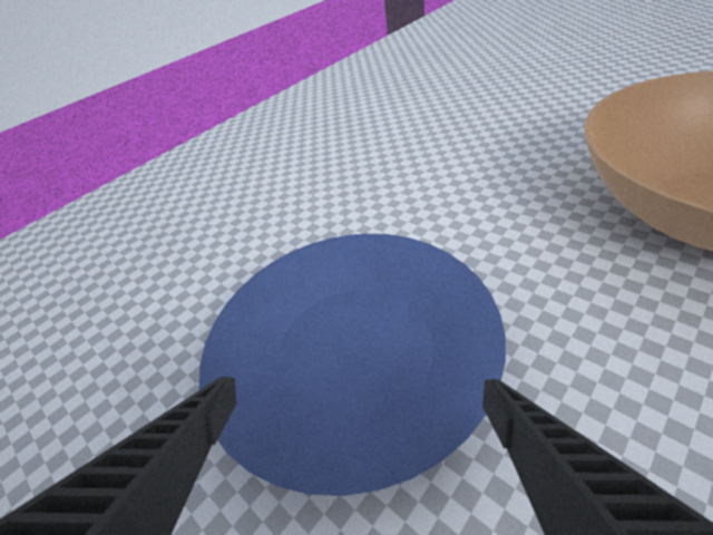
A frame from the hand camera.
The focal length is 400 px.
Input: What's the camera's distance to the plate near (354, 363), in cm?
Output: around 21 centimeters
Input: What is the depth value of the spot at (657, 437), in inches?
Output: around 6 inches
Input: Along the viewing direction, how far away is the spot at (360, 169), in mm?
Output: around 353 millimeters
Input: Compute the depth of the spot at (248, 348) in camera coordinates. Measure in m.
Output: around 0.21 meters
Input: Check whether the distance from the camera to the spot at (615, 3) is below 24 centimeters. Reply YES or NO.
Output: NO
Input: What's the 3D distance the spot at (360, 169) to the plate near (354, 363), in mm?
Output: around 202 millimeters
